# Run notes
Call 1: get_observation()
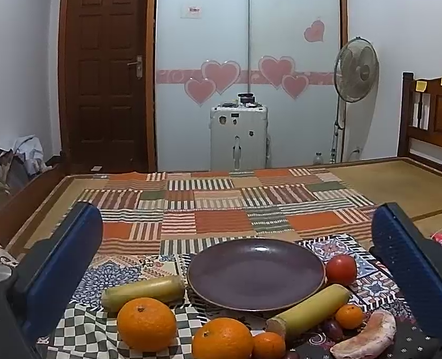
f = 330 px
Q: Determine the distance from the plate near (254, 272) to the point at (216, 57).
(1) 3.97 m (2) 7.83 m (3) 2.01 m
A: 3
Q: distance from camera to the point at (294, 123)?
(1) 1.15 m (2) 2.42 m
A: 2
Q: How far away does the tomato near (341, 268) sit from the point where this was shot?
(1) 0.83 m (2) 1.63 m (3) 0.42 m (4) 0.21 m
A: 3
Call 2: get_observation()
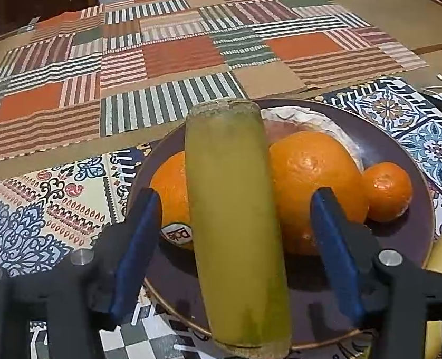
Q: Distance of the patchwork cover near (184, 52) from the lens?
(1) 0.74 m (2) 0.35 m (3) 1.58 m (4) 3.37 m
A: 1
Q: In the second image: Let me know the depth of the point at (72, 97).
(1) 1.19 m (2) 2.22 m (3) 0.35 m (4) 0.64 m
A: 4
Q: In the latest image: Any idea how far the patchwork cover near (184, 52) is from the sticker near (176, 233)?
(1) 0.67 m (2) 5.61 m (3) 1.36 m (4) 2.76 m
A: 1
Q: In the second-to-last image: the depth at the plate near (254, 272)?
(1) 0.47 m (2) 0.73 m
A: 1
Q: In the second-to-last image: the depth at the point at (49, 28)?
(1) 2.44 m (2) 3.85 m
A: 1
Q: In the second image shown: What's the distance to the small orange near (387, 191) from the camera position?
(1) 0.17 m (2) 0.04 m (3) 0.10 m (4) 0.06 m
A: 1
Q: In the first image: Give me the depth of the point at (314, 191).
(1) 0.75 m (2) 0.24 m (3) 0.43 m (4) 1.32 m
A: 4
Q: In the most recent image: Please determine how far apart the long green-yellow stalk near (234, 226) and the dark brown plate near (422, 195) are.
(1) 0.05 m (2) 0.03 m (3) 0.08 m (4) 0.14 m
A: 4
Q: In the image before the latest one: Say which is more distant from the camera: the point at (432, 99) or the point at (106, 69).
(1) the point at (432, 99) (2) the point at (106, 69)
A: 2
